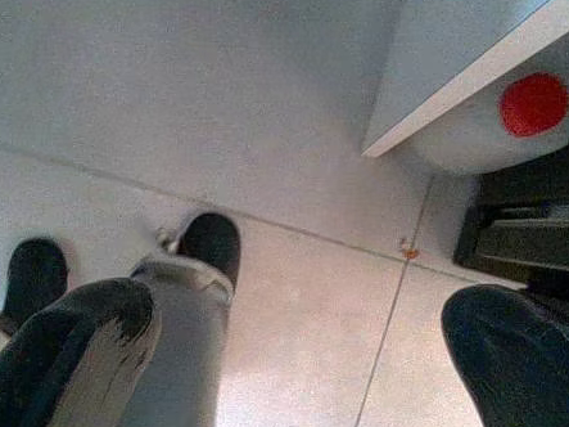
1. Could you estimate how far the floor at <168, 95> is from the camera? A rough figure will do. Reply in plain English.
About 60 cm.
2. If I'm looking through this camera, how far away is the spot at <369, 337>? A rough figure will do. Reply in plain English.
The depth is 62 cm.
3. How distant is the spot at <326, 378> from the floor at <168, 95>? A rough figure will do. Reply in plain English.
38 cm or so.
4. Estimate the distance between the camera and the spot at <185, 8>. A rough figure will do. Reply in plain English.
The camera is 59 cm from the spot at <185, 8>.
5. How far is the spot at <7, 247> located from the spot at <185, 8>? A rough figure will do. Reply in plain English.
Around 34 cm, point to point.
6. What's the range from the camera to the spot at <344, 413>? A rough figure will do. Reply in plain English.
Close to 62 cm.
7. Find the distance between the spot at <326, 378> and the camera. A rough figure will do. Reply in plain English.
It's about 62 cm away.
